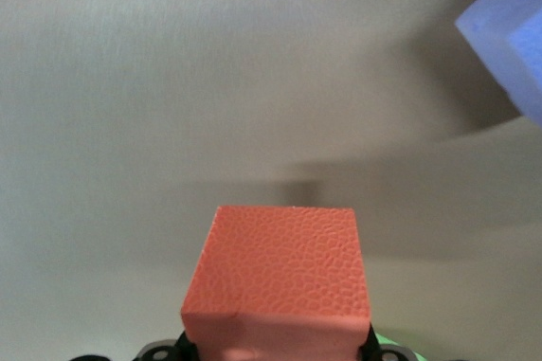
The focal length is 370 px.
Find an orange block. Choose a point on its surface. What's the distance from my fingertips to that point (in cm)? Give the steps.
Where the fingertips would meet: at (283, 333), depth ≈ 16.4 cm
Orange block: at (277, 313), depth ≈ 11.3 cm
Forward = object depth - fingertip depth = 11.3 - 16.4 = -5.1 cm
Right of the fingertips ≈ 0.1 cm
Down from the fingertips ≈ -2.6 cm
Total distance = sqrt(forward^2 + right^2 + down^2) = sqrt((-5.1)^2 + 0.1^2 + (-2.6)^2) = 5.7 cm
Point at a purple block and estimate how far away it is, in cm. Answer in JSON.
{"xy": [535, 28], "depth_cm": 10.4}
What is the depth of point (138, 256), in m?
0.250
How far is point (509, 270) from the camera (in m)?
0.225
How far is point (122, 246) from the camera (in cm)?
24.7
